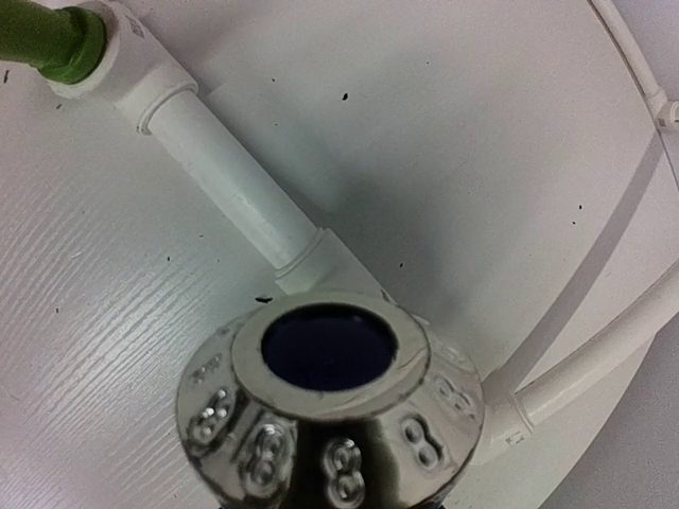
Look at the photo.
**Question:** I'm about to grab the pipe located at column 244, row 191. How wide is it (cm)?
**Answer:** 2.4 centimetres

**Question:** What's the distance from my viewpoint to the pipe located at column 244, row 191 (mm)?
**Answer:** 146 millimetres

